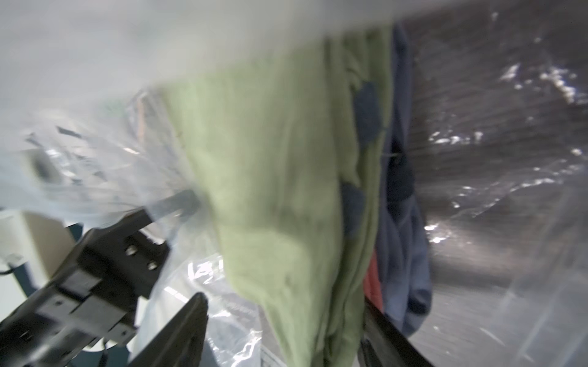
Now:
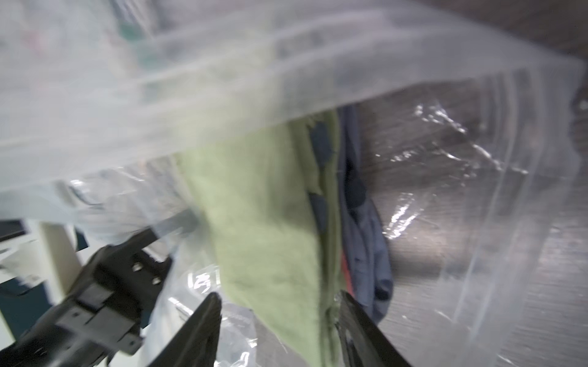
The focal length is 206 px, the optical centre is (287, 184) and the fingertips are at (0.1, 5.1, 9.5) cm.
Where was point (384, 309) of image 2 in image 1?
[417, 324]
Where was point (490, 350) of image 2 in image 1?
out of view
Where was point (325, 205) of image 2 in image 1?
[361, 199]
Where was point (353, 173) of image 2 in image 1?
[401, 158]
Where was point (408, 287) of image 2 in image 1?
[448, 297]
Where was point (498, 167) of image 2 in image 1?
out of view
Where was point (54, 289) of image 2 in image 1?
[37, 272]
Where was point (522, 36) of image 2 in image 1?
out of view
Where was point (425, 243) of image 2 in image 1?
[482, 250]
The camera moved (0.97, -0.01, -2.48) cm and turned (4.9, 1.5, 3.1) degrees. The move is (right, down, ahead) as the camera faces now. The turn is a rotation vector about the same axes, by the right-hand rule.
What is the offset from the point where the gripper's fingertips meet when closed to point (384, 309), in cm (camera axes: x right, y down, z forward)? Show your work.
Match in image 1: (417, 324)
Lens distortion: small
Corrected for the turn = (417, 324) rotated by (-4.9, -1.5, -3.1) degrees = (426, 341)
Disparity in x = 426 - 384 = 42 px
Pixels from centre = 426 - 287 = 139 px
Depth = (focal length * move right - pixels from centre * move ahead) / disparity = (206 * 0.97 - 139 * (-2.48)) / 42 = (199.82 - (-344.72)) / 42 = 544.54 / 42 = 13.0 cm
Right of the camera ~ 6.1 cm
Down from the camera ~ 7.4 cm
From the fingertips = (right, down, depth) - fingertips = (6.1, 7.4, 13.0) - (0.1, 5.1, 9.5) = (6.0, 2.3, 3.5) cm
Between the fingers? no
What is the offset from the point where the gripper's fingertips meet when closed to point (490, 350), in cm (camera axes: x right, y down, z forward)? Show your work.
Match in image 1: out of view, so can't triangulate
Depth by eye ~ 11.6 cm
Right of the camera ~ 11.5 cm
Down from the camera ~ 8.7 cm
From the fingertips = (right, down, depth) - fingertips = (11.5, 8.7, 11.6) - (0.1, 5.1, 9.5) = (11.4, 3.6, 2.1) cm
Between the fingers? no
